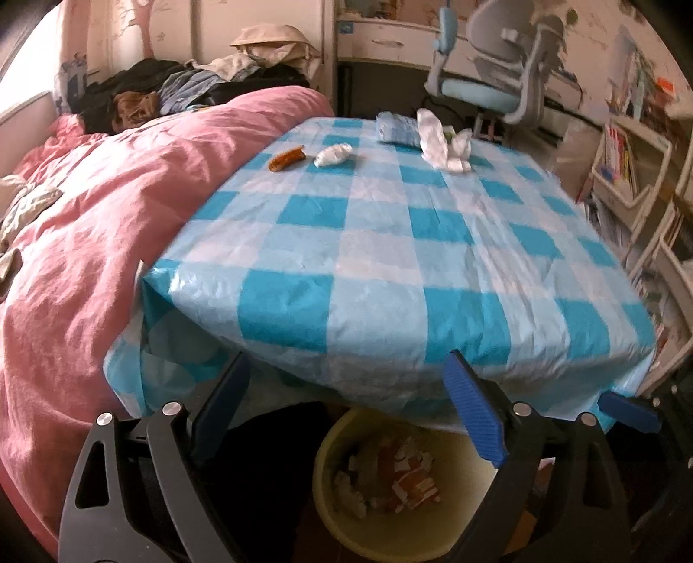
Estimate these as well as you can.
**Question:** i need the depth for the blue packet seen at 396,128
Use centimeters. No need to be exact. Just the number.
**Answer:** 36

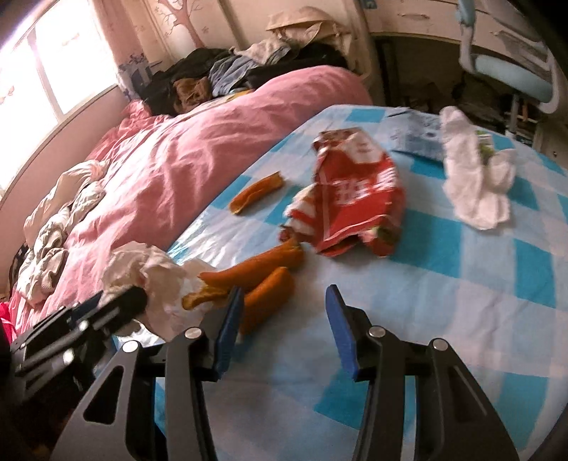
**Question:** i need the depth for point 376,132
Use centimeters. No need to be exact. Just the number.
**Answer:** 25

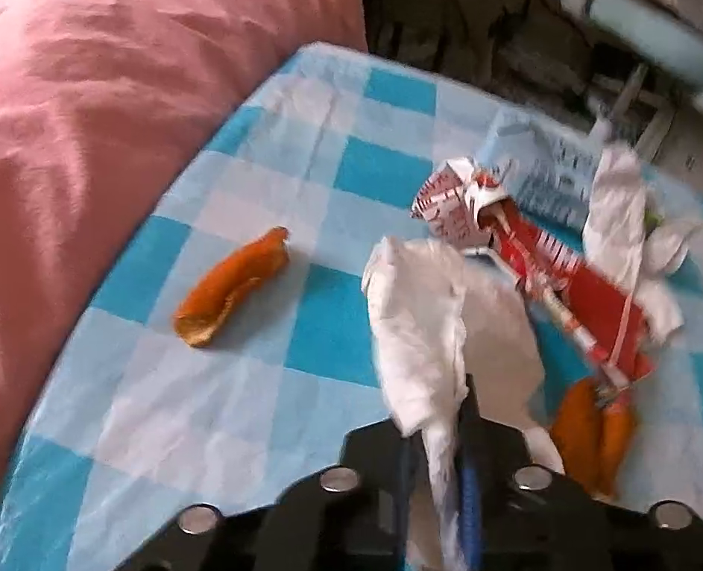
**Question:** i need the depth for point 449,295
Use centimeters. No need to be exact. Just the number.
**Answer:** 13

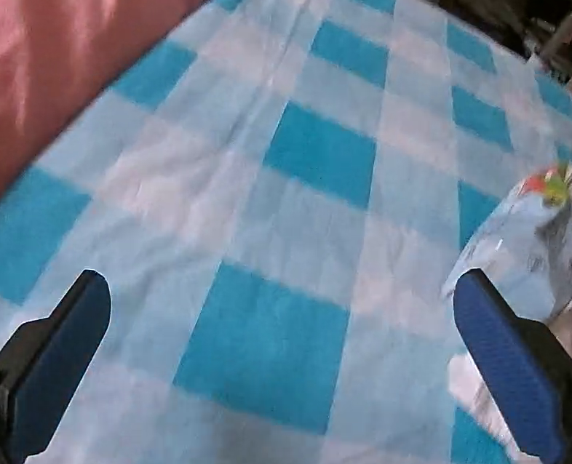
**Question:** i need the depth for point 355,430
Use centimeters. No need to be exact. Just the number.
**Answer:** 15

